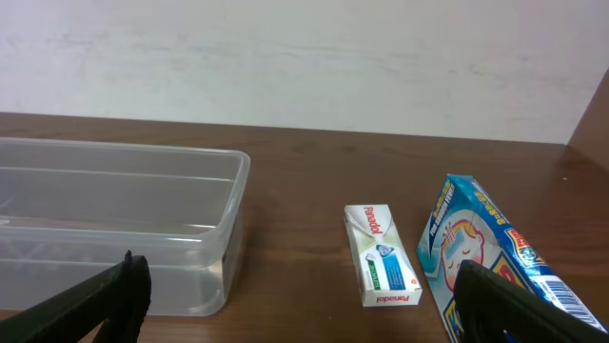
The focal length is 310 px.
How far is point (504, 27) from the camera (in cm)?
51.9
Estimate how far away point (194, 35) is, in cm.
53.0
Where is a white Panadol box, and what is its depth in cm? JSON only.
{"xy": [390, 286], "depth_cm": 27.0}
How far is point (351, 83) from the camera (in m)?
0.571
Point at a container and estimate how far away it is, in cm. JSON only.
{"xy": [100, 199], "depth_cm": 33.8}
